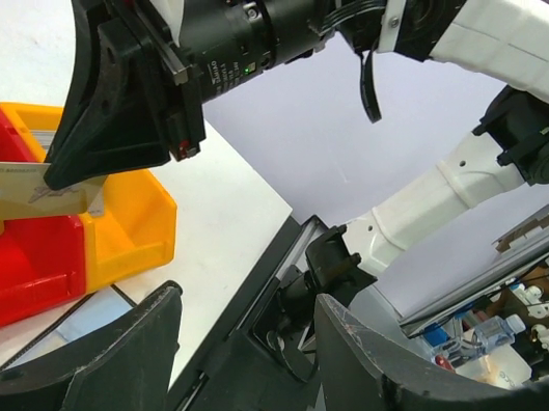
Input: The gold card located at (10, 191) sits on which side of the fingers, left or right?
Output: left
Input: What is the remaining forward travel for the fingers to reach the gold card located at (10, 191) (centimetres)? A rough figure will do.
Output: 11 cm
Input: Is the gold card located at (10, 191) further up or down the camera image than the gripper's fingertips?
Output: up
